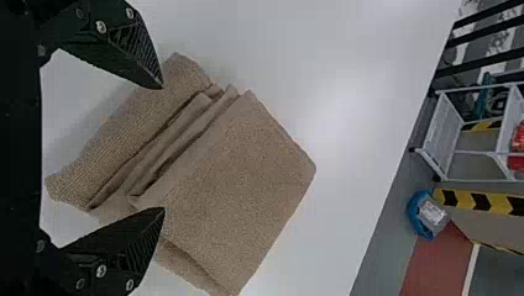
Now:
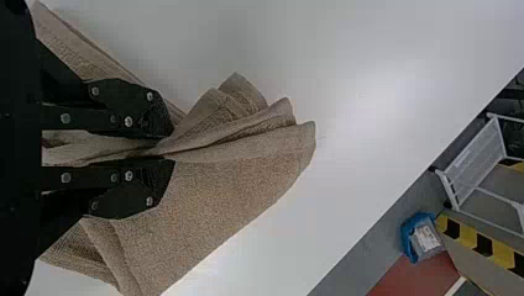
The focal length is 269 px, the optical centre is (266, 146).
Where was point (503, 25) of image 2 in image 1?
out of view
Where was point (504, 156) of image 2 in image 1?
[463, 123]
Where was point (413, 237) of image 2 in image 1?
[420, 215]
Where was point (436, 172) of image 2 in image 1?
[416, 150]
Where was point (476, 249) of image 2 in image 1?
[476, 208]
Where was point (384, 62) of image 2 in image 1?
[372, 25]
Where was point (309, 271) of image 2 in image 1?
[375, 195]
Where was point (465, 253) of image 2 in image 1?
[467, 217]
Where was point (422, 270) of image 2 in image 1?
[439, 245]
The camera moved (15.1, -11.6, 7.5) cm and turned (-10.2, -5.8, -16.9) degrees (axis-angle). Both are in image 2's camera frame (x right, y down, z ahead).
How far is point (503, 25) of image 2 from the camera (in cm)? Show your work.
In image 1: out of view, so can't triangulate
Depth ~ 40.1 cm
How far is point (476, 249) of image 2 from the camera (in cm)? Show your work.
In image 1: (476, 208)
Lens distortion: small
Corrected for the turn = (476, 208) rotated by (10.2, 5.8, 16.9) degrees = (490, 227)
Disparity in y = 227 - 249 = -22 px
Pixels from centre = 227 - 146 = 81 px
Depth = (focal length * move down - pixels from centre * move ahead) / disparity = (269 * (-11.6) - 81 * 7.5) / (-22) = (-3120.4 - 607.5) / (-22) = -3727.9 / (-22) = 169.5 cm
